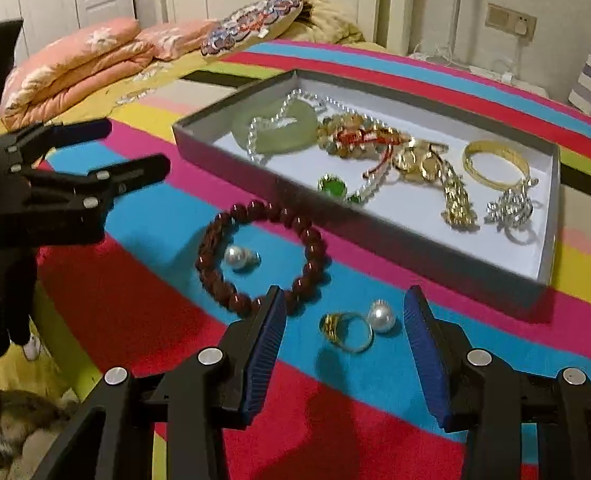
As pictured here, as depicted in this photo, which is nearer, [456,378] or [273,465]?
[456,378]

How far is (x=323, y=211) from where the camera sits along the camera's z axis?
7.55 inches

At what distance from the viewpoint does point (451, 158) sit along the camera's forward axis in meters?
0.245

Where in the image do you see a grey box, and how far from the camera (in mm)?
(216, 155), 232 mm

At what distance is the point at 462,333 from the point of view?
0.087 m

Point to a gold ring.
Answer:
[348,330]

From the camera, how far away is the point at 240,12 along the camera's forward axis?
3.189 ft

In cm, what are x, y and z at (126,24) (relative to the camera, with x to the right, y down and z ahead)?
(-76.1, -87.2, 102.3)

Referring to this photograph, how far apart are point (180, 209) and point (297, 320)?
12.6 cm

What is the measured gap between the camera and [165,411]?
0.233 feet

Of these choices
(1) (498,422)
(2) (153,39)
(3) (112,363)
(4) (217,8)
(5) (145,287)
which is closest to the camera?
(1) (498,422)

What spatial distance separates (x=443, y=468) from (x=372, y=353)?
0.066m

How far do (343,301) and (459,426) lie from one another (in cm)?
10.9

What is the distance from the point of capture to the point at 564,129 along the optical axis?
0.291 m

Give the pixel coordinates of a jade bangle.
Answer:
(301, 126)

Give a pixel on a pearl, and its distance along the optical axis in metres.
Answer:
(241,259), 0.184 metres

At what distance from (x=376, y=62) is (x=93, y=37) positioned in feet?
3.932

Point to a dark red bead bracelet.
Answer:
[314,255]

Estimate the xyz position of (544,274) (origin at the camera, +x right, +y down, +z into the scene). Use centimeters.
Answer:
(12.6, 2.0, 13.2)

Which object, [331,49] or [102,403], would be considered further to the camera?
[331,49]

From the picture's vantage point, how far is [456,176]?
21.4cm

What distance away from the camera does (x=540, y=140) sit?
0.701 feet
